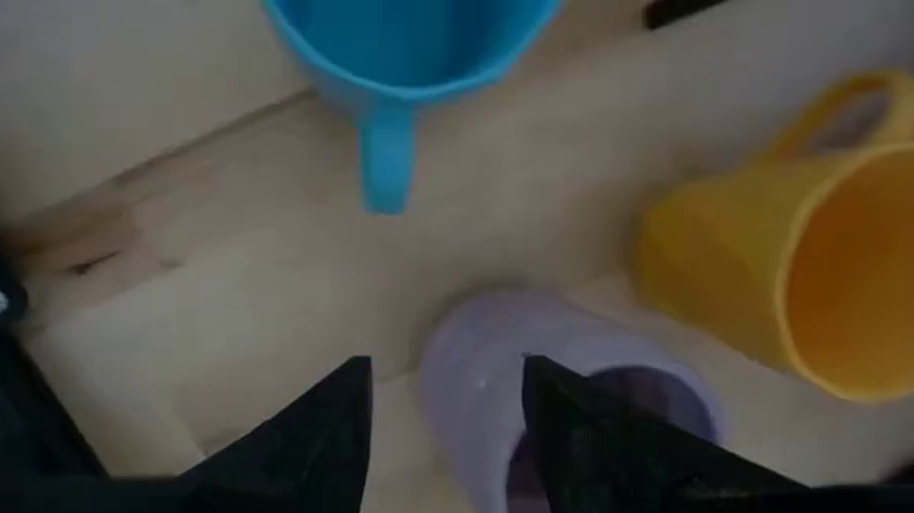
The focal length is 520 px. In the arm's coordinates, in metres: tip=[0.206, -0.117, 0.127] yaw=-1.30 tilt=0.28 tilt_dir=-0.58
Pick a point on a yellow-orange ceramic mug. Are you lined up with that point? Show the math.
Yellow-orange ceramic mug: at (777, 246)
Spot straight below the gripper: (366, 283)
Error right in the image ≈ 0.122 m
Error up in the image ≈ 0.023 m
Image right, in the arm's axes = (cos(yaw), sin(yaw)) = (cos(-1.30), sin(-1.30)) = (0.267, -0.964)
Image up, in the arm's axes = (-sin(yaw), cos(yaw)) = (0.964, 0.267)
Move = error right × image right + error up × image up = 0.122 × (0.267, -0.964) + 0.023 × (0.964, 0.267) = (0.055, -0.111) m
Goal = tip + move = (0.206, -0.117) + (0.055, -0.111) = (0.261, -0.228) m
Distance to move = √(0.055² + (-0.111)²) = 0.124 m
Lined up (within 0.02 m)? 0.124 ≥ 0.02, so no
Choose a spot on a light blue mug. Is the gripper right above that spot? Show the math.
Light blue mug: at (394, 54)
Spot straight below the gripper: (366, 283)
Error right in the image ≈ 0.014 m
Error up in the image ≈ 0.102 m
Image right, in the arm's axes = (cos(yaw), sin(yaw)) = (cos(-1.30), sin(-1.30)) = (0.267, -0.964)
Image up, in the arm's axes = (-sin(yaw), cos(yaw)) = (0.964, 0.267)
Move = error right × image right + error up × image up = 0.014 × (0.267, -0.964) + 0.102 × (0.964, 0.267) = (0.102, 0.014) m
Goal = tip + move = (0.206, -0.117) + (0.102, 0.014) = (0.308, -0.103) m
Distance to move = √(0.102² + 0.014²) = 0.103 m
Lined up (within 0.02 m)? 0.103 ≥ 0.02, so no
